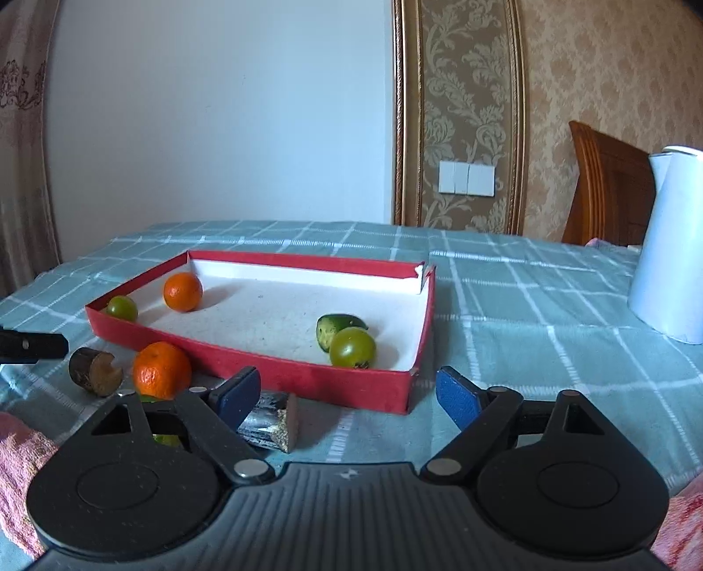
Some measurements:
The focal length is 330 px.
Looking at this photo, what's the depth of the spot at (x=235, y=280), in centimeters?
The depth is 39.3 centimeters.

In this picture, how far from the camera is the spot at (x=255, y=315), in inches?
About 12.4 inches from the camera.

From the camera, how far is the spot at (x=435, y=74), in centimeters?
It's roughly 72.3 centimeters from the lens.

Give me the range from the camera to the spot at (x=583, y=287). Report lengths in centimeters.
It's about 38.3 centimeters away.

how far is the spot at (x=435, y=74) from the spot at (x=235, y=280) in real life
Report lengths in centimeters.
About 76.1 centimeters apart.

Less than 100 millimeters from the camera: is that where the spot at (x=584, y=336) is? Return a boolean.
false

